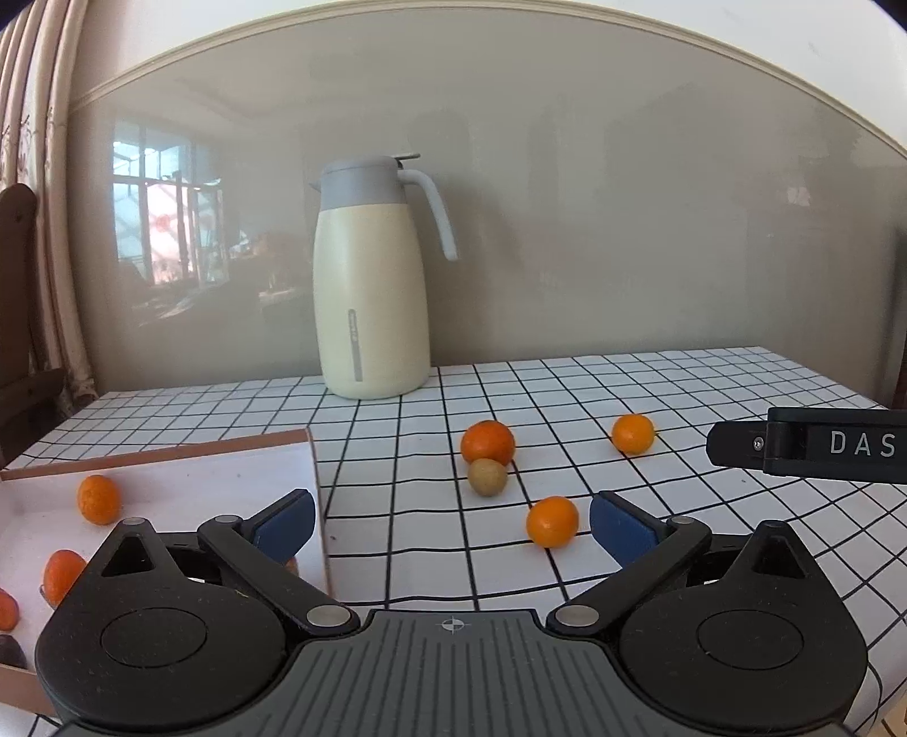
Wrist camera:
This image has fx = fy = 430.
Operator: Would you mind estimating how wide the small tan fruit @ (486, 474) is?
Robot: 2.7 centimeters.
Operator: depth from camera for the larger orange @ (489, 439)
Robot: 31.2 centimeters.
